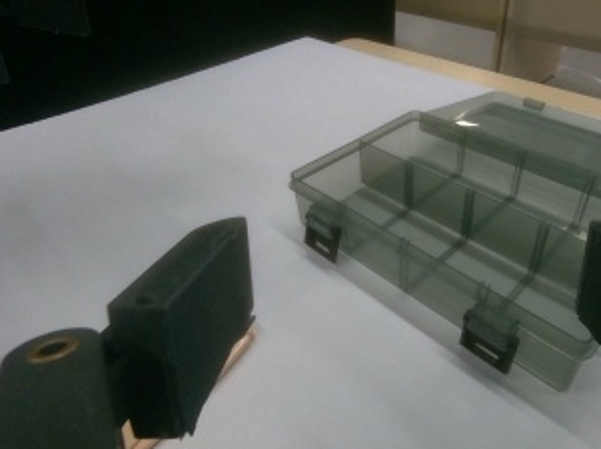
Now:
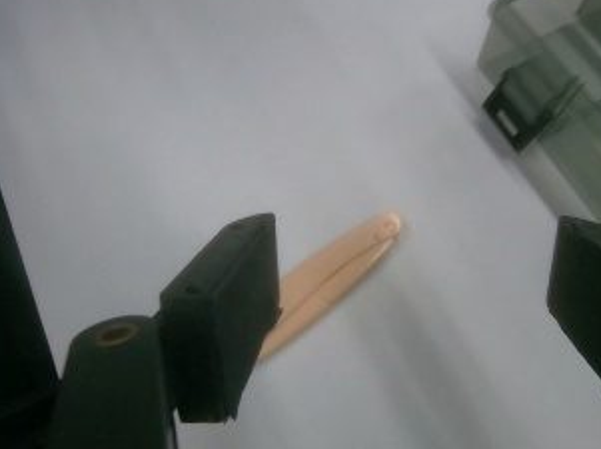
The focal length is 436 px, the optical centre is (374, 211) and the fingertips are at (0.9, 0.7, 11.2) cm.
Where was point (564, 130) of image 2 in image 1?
[366, 245]
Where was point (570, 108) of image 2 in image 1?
[359, 228]
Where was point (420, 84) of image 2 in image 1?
[265, 243]
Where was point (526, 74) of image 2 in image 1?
[315, 211]
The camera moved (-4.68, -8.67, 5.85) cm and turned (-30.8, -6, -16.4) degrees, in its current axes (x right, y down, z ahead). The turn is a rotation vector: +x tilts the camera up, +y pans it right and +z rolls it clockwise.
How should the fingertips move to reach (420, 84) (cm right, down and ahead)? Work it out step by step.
Match in image 1: (265, 243)
Lens distortion: small
Without the rotation = (265, 243) rotated by (30.8, 6, 16.4) degrees = (333, -33)
Disparity in y = -33 - 84 = -117 px
Pixels from centre = -33 - 211 = -244 px
Depth = (focal length × move down - pixels from centre × move ahead) / disparity = (436 × (-8.67) - (-244) × 5.85) / (-117) = (-3780.12 - (-1427.4)) / (-117) = -2352.72 / (-117) = 20.1 cm
Right of the camera = (x - centre x) × depth / focal length = (420 - 374) × 20.1 / 436 = 2.1 cm
Down from the camera = (y - centre y) × depth / focal length = (84 - 211) × 20.1 / 436 = -5.9 cm
From the fingertips = (right, down, depth) - fingertips = (2.1, -5.9, 20.1) - (0.9, 0.7, 11.2) = (1.2, -6.6, 8.9) cm
Would closing now pinch that exact spot? no
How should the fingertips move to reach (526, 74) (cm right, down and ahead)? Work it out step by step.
Match in image 1: (315, 211)
Lens distortion: small
Without the rotation = (315, 211) rotated by (30.8, 6, 16.4) degrees = (396, -58)
Disparity in y = -58 - 74 = -132 px
Pixels from centre = -58 - 211 = -269 px
Depth = (focal length × move down - pixels from centre × move ahead) / disparity = (436 × (-8.67) - (-269) × 5.85) / (-132) = (-3780.12 - (-1573.65)) / (-132) = -2206.47 / (-132) = 16.7 cm
Right of the camera = (x - centre x) × depth / focal length = (526 - 374) × 16.7 / 436 = 5.8 cm
Down from the camera = (y - centre y) × depth / focal length = (74 - 211) × 16.7 / 436 = -5.2 cm
From the fingertips = (right, down, depth) - fingertips = (5.8, -5.2, 16.7) - (0.9, 0.7, 11.2) = (4.9, -5.9, 5.5) cm
Would closing now pinch that exact spot? no
